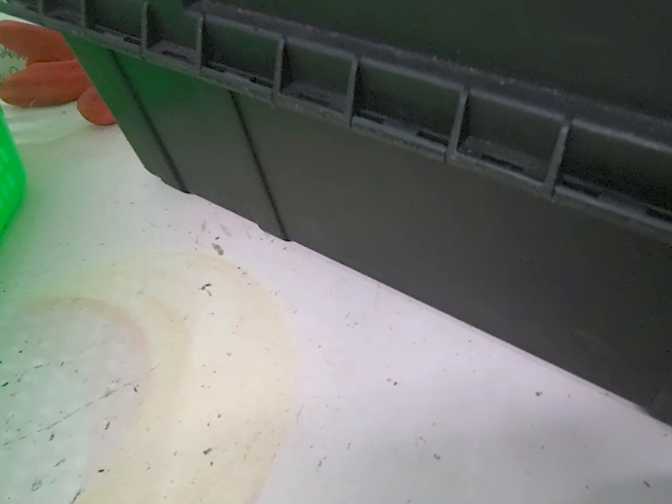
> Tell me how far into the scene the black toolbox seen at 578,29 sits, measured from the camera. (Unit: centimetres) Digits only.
10.4
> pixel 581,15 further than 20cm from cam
no
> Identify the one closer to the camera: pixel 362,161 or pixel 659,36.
pixel 659,36
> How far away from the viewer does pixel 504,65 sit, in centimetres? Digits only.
12.1
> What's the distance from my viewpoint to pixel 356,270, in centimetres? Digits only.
23.8
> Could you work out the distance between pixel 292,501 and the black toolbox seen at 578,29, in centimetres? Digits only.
16.0
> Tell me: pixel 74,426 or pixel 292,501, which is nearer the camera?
pixel 292,501
